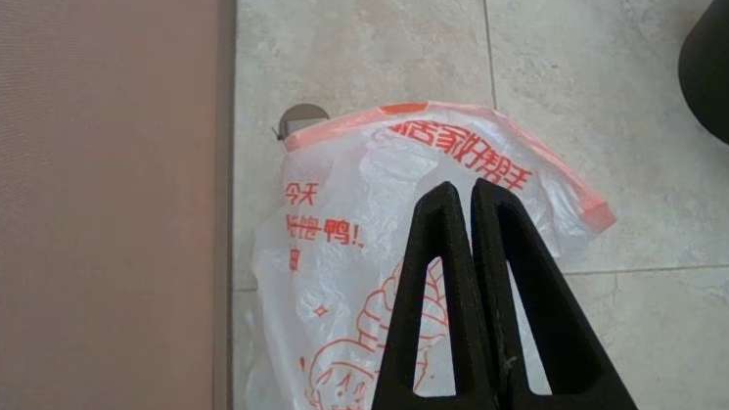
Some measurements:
1. Which is further off, the spot at pixel column 683, row 123 or the spot at pixel column 105, row 389?
spot at pixel column 683, row 123
2. How much is the distance from the spot at pixel column 129, row 258 to the spot at pixel column 701, row 340 (inches)? A rough figure will do. Just the number.
23
3. How distant is the spot at pixel column 683, row 123 from the spot at pixel column 74, row 249 (inches)? A rough figure will do. Just the number.
26
4. Find the depth of the spot at pixel column 129, row 258. (in inches) A rough figure will do. Just the number.
18
5. How far does the camera sit from the spot at pixel column 662, row 175 (inches)? A rough figure will do. Just the number.
28
6. distance camera the spot at pixel column 667, row 350
(in inches) A rough figure will do. Just the number.
26
7. distance camera the spot at pixel column 701, row 340
(in inches) A rough figure will do. Just the number.
26
8. What is the Euclidean distance between the spot at pixel column 105, row 389 and the spot at pixel column 667, row 350 (inches)? A rough figure will do. Just the number.
22
